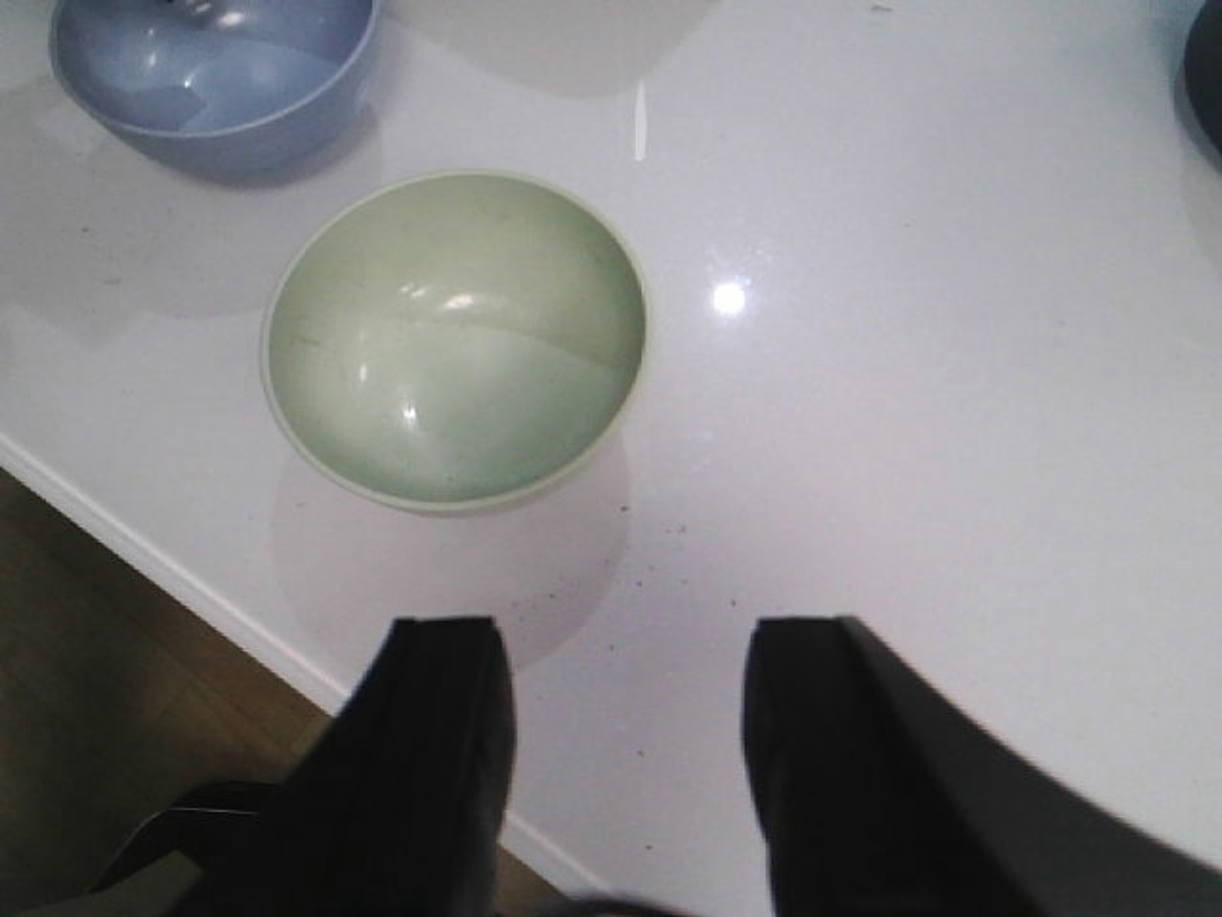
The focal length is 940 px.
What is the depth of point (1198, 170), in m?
0.42
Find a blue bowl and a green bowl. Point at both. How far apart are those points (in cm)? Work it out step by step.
Blue bowl: pixel (218, 86), depth: about 44.4 cm
Green bowl: pixel (455, 325), depth: about 37.1 cm
Gap in the image plane: about 17.1 cm
Depth gap = 44.4 - 37.1 = 7.3 cm
Distance = sqrt(gap in the image plane^2 + depth gap^2) = sqrt(17.1^2 + 7.3^2) = 18.6 cm
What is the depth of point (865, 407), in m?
0.37
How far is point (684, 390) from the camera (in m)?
0.38
